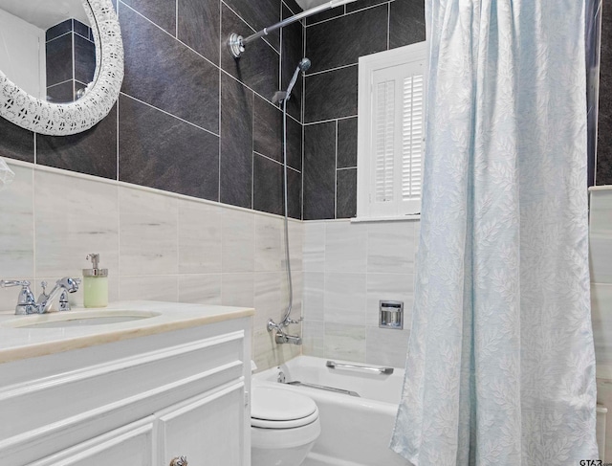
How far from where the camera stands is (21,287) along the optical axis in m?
1.08

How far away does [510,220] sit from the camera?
1.35 metres

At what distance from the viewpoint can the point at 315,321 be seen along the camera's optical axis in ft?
8.32

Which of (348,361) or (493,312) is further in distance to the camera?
(348,361)

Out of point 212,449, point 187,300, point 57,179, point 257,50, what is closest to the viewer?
point 212,449

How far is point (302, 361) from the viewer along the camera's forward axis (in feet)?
8.19

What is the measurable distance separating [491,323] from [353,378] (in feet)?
3.85

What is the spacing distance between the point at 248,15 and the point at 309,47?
2.04ft

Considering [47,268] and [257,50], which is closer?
[47,268]

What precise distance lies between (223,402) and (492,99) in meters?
1.33

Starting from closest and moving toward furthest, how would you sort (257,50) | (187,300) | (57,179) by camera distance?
(57,179) → (187,300) → (257,50)

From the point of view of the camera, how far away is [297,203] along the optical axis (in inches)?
101

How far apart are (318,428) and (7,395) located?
1153 mm

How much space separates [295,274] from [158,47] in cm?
145

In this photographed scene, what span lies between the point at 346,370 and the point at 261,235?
0.94m

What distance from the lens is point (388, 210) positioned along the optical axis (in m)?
2.39

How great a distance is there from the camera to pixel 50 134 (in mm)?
1162

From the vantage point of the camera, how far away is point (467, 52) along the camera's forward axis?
1.44 meters

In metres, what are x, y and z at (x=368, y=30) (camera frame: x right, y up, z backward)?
(0.38, 1.23, -2.44)

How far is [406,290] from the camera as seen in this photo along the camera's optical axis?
2266mm

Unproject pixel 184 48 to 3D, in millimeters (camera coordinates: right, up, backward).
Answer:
(-507, 768, -1672)

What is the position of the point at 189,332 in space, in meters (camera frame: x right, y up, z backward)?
(-0.28, -0.24, -0.96)

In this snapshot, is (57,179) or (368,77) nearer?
(57,179)
